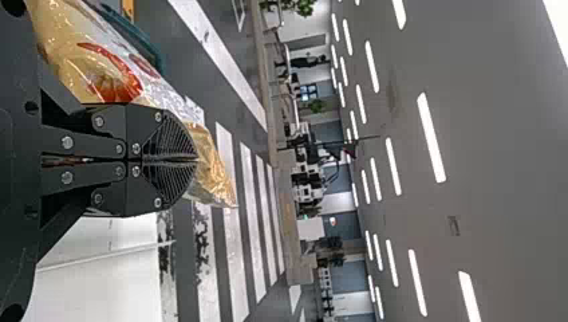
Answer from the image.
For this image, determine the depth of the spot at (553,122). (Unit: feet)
It's 6.4 feet away.
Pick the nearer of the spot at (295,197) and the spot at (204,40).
The spot at (204,40) is nearer.
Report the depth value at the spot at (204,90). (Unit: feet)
The spot at (204,90) sits about 10.4 feet away.
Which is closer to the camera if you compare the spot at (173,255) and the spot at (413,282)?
Looks like the spot at (173,255).
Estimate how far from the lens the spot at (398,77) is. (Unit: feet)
Around 17.0 feet.
